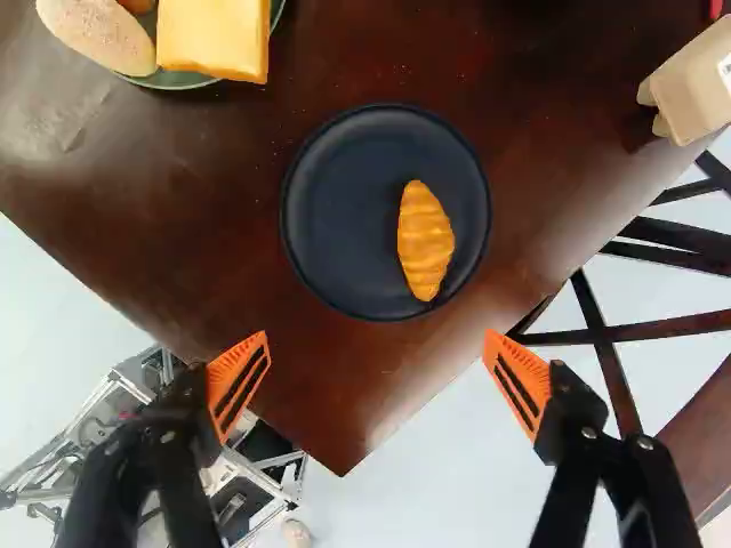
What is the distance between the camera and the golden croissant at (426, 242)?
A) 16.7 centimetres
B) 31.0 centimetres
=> B) 31.0 centimetres
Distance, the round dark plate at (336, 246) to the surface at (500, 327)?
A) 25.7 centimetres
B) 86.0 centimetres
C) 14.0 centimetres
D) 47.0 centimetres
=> A) 25.7 centimetres
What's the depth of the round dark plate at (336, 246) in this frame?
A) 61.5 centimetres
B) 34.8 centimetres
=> B) 34.8 centimetres
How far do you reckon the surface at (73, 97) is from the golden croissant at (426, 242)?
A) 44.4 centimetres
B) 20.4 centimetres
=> A) 44.4 centimetres
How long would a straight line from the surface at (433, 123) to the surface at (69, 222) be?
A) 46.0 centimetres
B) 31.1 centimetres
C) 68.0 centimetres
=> A) 46.0 centimetres
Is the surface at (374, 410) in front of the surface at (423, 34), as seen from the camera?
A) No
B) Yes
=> A) No
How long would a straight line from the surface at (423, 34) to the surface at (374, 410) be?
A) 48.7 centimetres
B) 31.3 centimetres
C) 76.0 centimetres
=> A) 48.7 centimetres
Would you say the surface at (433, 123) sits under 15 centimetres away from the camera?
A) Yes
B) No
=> B) No
